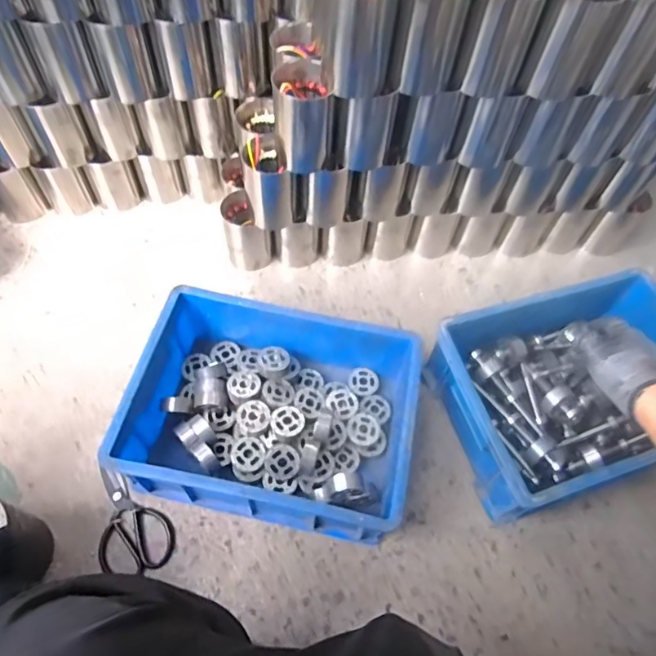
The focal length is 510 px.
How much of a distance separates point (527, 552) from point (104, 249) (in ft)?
3.008

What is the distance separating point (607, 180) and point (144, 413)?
86.7cm

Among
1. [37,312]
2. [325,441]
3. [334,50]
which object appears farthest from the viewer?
[37,312]

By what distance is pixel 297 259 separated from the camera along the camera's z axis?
1.005 metres

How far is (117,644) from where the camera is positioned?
0.878 feet

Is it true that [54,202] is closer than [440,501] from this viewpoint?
No

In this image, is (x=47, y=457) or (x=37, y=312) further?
(x=37, y=312)

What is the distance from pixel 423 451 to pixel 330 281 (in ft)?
1.219

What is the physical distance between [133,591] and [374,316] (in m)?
0.706

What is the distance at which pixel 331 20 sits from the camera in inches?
24.66

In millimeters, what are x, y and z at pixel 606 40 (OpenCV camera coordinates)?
(355, -367, 651)

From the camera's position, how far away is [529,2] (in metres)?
0.609

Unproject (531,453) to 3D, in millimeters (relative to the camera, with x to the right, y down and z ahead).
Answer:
(303, 186, 767)

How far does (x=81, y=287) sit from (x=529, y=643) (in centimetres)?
94.1

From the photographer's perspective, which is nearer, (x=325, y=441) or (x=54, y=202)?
(x=325, y=441)

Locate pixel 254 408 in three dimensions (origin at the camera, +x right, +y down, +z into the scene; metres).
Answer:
(-0.113, 0.124, 0.797)

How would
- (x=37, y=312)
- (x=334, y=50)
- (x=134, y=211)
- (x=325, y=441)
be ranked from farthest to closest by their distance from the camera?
(x=134, y=211) > (x=37, y=312) > (x=325, y=441) > (x=334, y=50)

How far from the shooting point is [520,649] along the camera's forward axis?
2.318 feet

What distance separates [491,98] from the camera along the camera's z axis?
721mm

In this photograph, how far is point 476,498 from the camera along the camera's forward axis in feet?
2.648

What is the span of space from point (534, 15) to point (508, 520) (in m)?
0.690

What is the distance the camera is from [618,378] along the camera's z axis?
0.584 meters

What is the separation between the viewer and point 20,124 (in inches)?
34.19
